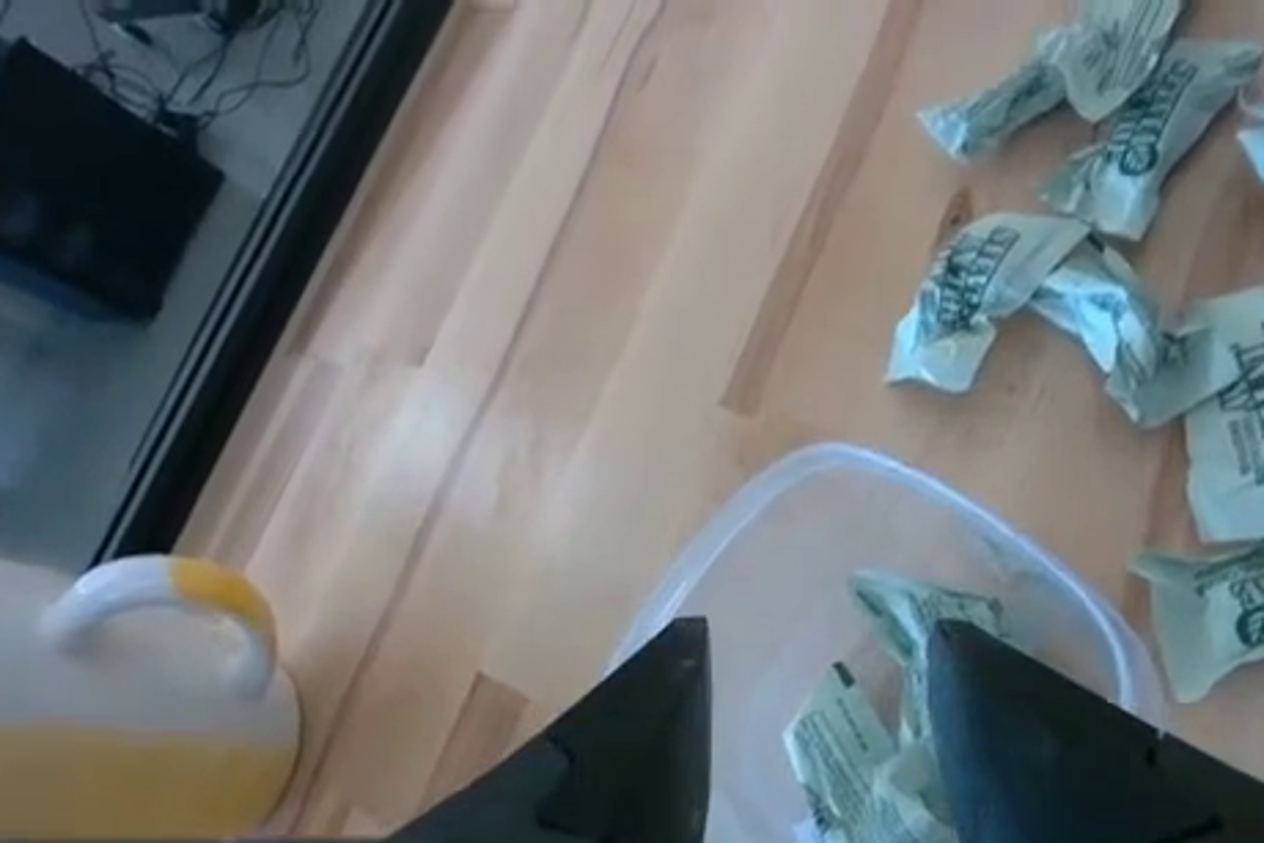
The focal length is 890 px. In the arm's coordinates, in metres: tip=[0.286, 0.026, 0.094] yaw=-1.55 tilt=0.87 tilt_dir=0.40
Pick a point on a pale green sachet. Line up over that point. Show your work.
Pale green sachet: at (1257, 602)
Where the gripper would land: (973, 768)
Gap right in the picture ≈ 0.059 m
Gap up in the picture ≈ 0.024 m
Picture right, in the arm's axes = (cos(yaw), sin(yaw)) = (cos(-1.55), sin(-1.55)) = (0.021, -1.000)
Picture up, in the arm's axes = (-sin(yaw), cos(yaw)) = (1.000, 0.021)
Move = gap right × picture right + gap up × picture up = 0.059 × (0.021, -1.000) + 0.024 × (1.000, 0.021) = (0.025, -0.058) m
Target = tip + move = (0.286, 0.026) + (0.025, -0.058) = (0.311, -0.032) m
Length of the move = √(0.025² + (-0.058)²) = 0.063 m
Lined up before the move (within 0.02 m)? 0.063 ≥ 0.02, so no
